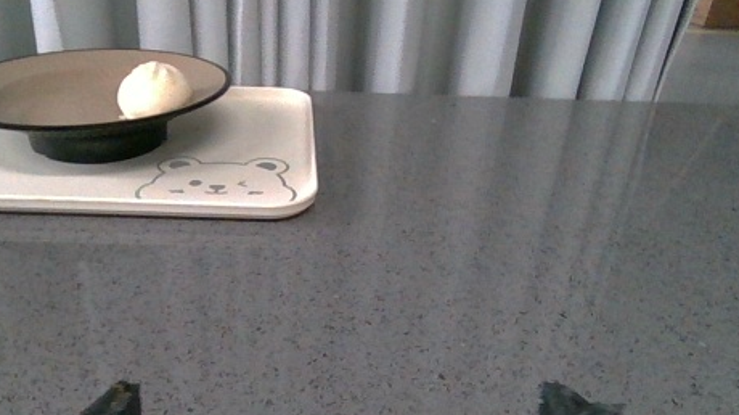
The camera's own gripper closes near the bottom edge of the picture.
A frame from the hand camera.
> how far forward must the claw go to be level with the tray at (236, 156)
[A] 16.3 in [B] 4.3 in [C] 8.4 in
A
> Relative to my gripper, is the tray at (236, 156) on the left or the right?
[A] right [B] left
B
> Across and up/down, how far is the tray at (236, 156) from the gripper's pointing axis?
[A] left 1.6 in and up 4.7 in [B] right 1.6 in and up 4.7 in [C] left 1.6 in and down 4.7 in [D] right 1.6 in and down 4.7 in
C
